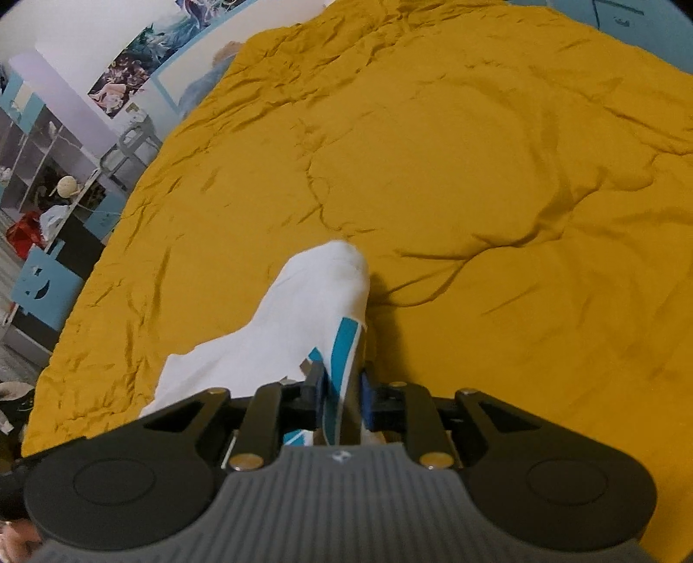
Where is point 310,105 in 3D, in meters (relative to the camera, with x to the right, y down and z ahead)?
(-0.070, -0.402, 0.616)

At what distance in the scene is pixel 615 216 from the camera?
163 mm

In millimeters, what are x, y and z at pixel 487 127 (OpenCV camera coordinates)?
(148, -167, 277)

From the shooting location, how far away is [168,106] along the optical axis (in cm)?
145.0

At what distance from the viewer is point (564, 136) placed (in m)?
0.22

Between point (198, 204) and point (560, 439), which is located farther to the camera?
point (198, 204)

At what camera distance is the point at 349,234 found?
0.29 meters

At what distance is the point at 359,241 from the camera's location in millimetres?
281

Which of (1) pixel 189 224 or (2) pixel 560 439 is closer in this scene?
(2) pixel 560 439

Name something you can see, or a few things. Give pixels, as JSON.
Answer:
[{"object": "garment", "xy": [303, 312]}]

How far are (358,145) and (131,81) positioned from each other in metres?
1.86

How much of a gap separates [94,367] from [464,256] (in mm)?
585

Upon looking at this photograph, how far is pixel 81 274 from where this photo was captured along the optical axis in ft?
5.38

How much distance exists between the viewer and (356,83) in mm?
549

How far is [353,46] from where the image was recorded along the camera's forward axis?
0.73 metres

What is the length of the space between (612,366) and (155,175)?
3.653 ft

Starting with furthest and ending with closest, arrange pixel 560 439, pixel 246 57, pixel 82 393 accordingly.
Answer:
pixel 246 57 → pixel 82 393 → pixel 560 439

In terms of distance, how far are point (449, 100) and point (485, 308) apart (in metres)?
0.30
